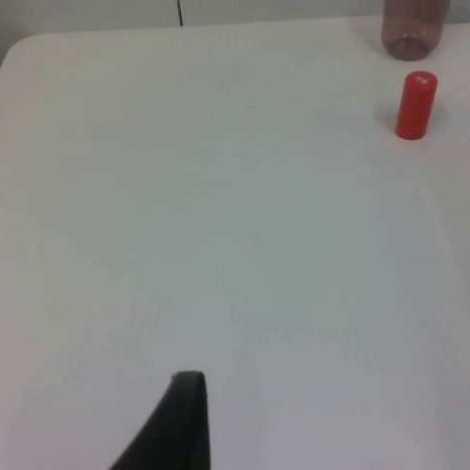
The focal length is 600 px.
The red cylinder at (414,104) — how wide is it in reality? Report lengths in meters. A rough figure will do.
About 0.03 meters, judging by the image.
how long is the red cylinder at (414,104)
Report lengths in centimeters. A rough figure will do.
Roughly 7 centimeters.
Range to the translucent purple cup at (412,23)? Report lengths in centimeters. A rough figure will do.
Around 66 centimeters.
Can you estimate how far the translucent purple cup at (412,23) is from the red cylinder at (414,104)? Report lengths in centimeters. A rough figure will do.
About 14 centimeters.
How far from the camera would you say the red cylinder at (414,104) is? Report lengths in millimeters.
571 millimeters, roughly.
